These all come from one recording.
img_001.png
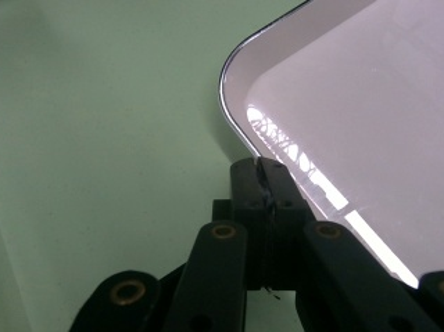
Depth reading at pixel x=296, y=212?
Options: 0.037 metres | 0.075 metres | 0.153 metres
0.075 metres
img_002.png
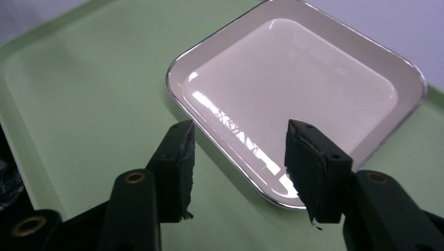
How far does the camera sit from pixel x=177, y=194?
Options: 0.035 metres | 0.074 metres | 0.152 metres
0.074 metres
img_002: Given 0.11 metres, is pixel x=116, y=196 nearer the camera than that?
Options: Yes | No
Yes
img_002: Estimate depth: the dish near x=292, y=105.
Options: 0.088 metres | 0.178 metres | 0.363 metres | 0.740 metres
0.178 metres
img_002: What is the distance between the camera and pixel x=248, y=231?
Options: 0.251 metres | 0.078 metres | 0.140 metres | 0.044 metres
0.140 metres
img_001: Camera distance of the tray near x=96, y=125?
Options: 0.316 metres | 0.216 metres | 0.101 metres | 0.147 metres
0.147 metres
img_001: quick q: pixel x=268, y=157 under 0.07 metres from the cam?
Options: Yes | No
No
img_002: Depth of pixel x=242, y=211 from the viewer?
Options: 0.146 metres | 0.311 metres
0.146 metres
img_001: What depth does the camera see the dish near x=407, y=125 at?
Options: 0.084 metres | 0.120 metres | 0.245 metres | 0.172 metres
0.120 metres
